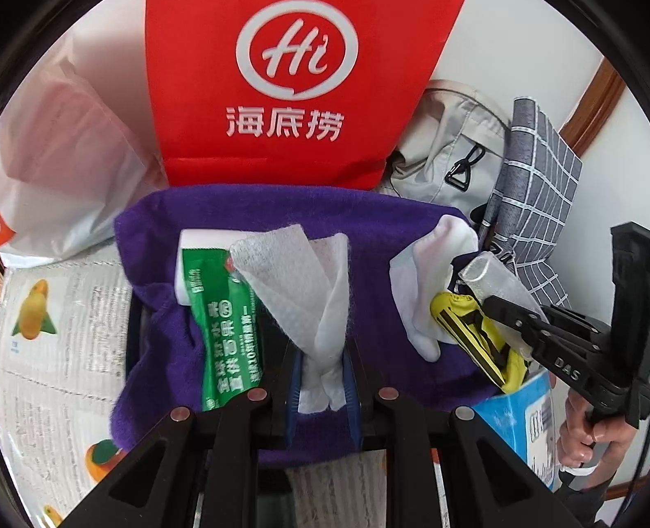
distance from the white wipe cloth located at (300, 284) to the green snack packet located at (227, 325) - 6 cm.
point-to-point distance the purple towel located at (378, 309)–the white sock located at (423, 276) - 5 cm.
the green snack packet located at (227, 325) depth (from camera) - 14 cm.
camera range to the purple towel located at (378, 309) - 21 cm.
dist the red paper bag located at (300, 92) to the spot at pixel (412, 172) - 18 cm.
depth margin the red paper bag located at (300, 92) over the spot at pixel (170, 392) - 3 cm.
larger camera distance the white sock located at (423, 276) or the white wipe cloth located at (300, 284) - The white sock.
